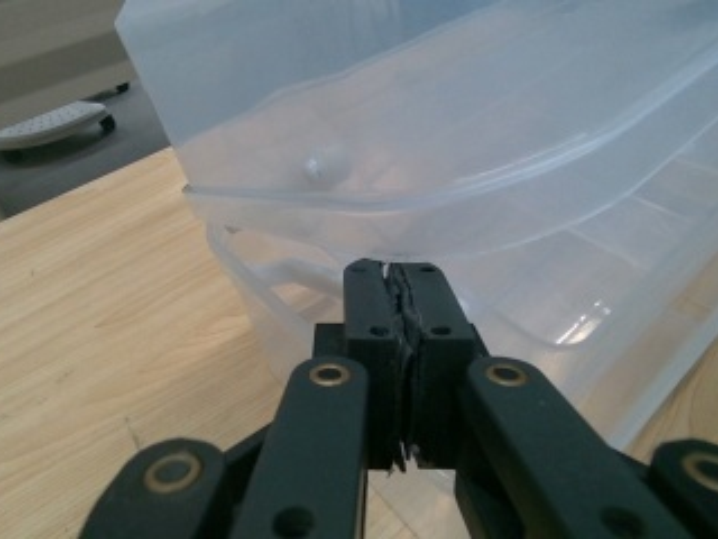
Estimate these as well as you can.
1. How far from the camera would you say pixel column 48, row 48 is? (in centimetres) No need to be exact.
113
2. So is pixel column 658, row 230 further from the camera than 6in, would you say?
Yes
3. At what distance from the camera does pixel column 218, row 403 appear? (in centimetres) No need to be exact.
27
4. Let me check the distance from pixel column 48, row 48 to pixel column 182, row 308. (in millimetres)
1177
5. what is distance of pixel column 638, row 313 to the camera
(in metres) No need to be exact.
0.29
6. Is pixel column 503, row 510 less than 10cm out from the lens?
Yes
